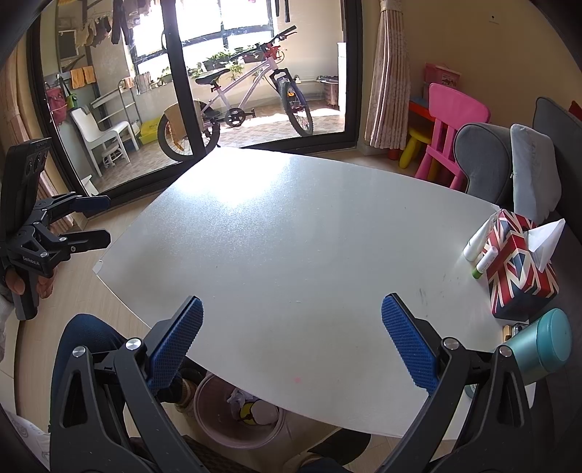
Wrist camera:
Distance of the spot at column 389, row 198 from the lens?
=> 44.0 centimeters
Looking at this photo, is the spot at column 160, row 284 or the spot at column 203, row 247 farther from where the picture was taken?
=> the spot at column 203, row 247
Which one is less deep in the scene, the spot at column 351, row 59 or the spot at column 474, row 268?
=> the spot at column 474, row 268
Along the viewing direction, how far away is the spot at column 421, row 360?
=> 6.7 centimeters
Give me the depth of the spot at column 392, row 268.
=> 32.5 centimeters
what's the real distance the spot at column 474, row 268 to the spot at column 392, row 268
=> 17.2 centimeters
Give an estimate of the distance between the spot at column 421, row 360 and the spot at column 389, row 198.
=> 42.4 centimeters
